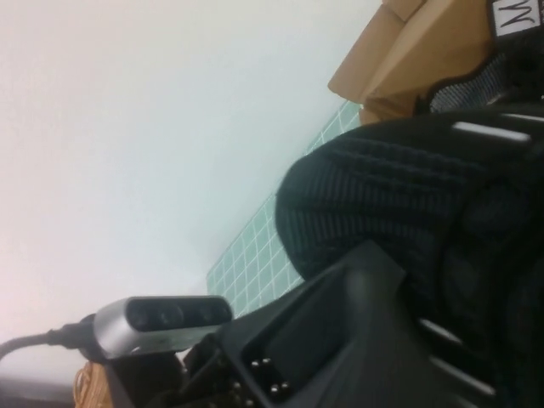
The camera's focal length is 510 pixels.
the spot at pixel x=14, y=274 ↔ the spot at pixel x=269, y=247 distance (inches): 22
which farther the spot at pixel x=318, y=18 vs the spot at pixel x=14, y=274: spot at pixel x=14, y=274
dist the spot at pixel x=318, y=18 to the spot at pixel x=200, y=271 (inches): 26
